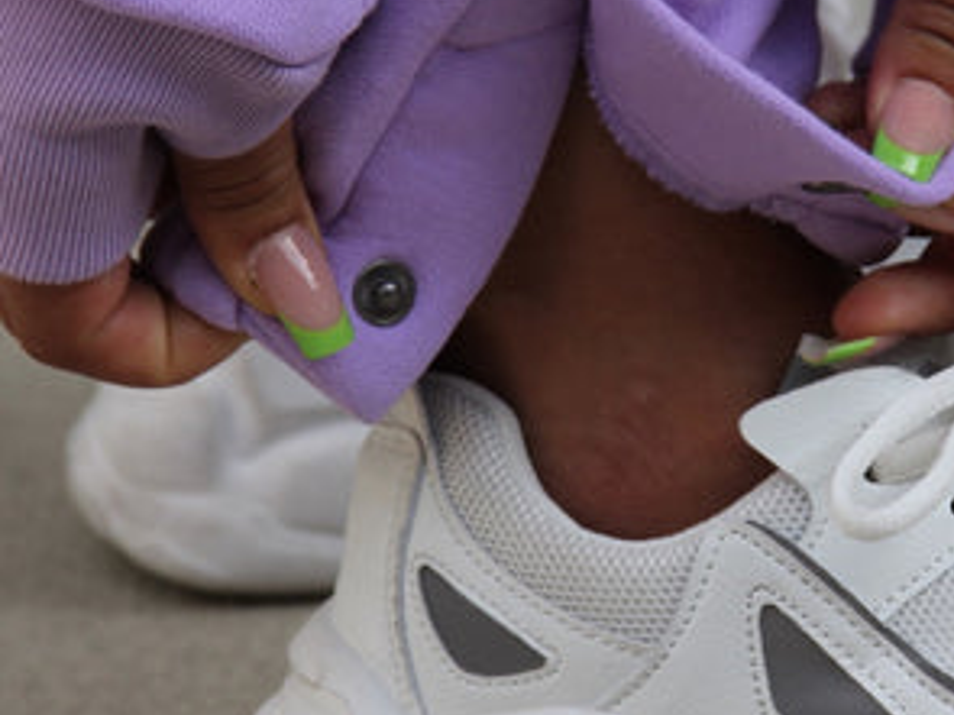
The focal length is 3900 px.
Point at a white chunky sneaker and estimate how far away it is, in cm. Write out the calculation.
Pixel: (221, 477)
Edges: (66, 454), (347, 496)
Apparent size = √((347 − 66)² + (496 − 454)²) = 284 px
Actual size ≈ 6.4 cm
Depth = focal length × actual size / apparent size = 3900 × 6.4 / 284 = 87.9 cm
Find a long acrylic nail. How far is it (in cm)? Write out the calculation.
Pixel: (302, 289)
Edges: (273, 234), (331, 354)
Apparent size = √((331 − 273)² + (354 − 234)²) = 133 px
Actual size ≈ 2.3 cm
Depth = focal length × actual size / apparent size = 3900 × 2.3 / 133 = 67.4 cm
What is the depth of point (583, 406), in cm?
71.7
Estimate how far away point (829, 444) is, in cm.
69.0
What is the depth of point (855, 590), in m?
0.686
